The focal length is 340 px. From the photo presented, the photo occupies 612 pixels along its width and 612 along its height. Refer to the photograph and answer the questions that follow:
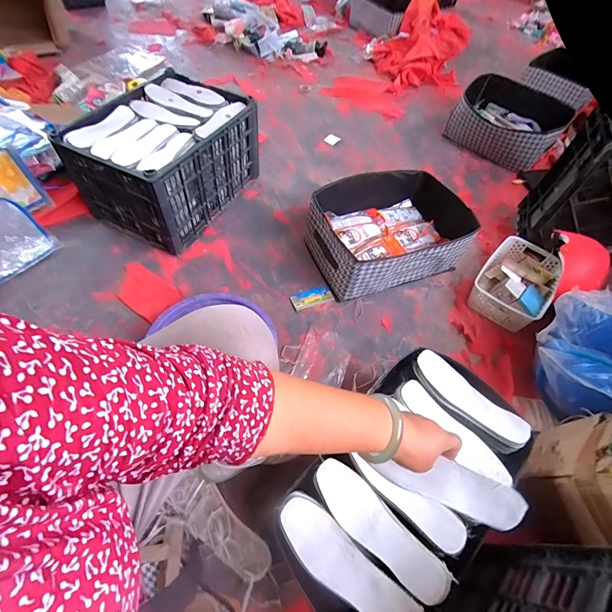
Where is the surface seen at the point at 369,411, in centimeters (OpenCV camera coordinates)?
(6.7, 11.1, 36.1)

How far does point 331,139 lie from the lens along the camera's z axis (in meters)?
1.47

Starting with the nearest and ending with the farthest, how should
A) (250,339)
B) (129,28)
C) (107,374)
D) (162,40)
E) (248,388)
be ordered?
(107,374) < (248,388) < (250,339) < (162,40) < (129,28)

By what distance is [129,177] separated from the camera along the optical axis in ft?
2.91

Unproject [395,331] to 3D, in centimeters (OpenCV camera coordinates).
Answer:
(25.4, 7.1, 96.5)

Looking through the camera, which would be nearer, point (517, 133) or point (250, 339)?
point (250, 339)

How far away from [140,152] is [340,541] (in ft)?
3.35

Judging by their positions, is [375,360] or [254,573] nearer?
[254,573]

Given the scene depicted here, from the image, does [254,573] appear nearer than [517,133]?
Yes

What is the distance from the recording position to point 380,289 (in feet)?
3.30

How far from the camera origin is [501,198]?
4.408 ft

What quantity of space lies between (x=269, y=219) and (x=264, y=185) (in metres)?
0.16

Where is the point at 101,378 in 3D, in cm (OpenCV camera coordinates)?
(-12.2, 4.3, 20.3)

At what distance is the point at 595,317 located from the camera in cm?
72.6

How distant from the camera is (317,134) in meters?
1.52

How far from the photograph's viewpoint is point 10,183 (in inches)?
43.08

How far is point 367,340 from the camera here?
0.89m

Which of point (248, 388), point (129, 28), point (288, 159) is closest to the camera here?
point (248, 388)

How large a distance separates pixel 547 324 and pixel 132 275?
113.6 centimetres

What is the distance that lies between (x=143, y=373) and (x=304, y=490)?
43.6 centimetres

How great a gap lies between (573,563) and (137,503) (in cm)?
55.4

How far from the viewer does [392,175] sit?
42.81 inches

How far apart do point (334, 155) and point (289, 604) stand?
1.33 m
